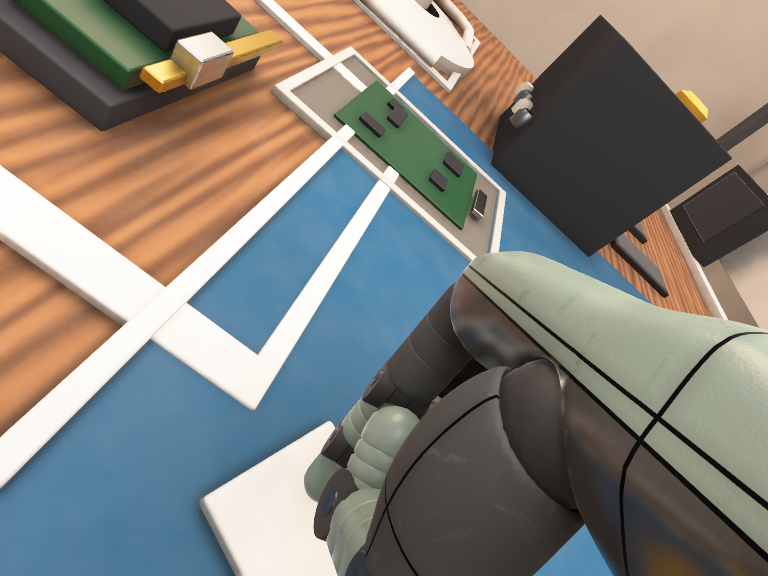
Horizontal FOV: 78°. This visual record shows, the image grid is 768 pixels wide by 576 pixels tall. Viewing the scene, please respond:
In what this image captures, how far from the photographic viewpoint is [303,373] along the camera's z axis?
0.278 m

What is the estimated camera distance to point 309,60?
1.770ft

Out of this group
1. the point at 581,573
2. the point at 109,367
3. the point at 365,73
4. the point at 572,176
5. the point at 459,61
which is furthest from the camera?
the point at 459,61

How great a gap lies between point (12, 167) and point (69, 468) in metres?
0.161

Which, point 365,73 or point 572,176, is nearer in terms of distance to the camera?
point 365,73

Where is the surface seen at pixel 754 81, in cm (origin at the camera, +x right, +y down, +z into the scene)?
(148.1, -82.5, 190.4)

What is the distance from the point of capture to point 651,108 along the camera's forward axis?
0.622 m

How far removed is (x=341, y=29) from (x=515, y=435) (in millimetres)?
696

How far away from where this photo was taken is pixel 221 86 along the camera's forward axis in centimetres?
40.2

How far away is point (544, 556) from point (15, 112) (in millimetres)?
327

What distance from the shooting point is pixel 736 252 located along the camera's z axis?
136.8 centimetres

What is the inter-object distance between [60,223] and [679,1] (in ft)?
7.574

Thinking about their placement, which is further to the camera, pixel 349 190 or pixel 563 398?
pixel 349 190

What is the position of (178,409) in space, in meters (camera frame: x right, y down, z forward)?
(-0.095, 0.056, 0.221)

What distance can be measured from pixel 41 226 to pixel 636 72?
2.163 ft

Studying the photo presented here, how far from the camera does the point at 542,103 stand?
2.326 feet

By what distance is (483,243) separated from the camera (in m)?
0.539

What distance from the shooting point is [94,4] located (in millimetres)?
296

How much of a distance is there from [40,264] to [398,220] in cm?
29.0

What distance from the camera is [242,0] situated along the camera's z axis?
519mm

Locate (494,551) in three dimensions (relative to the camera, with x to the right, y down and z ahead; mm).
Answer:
(20, 48, 87)

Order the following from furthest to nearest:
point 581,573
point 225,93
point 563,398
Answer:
point 225,93, point 581,573, point 563,398

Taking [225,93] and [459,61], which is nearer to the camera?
[225,93]
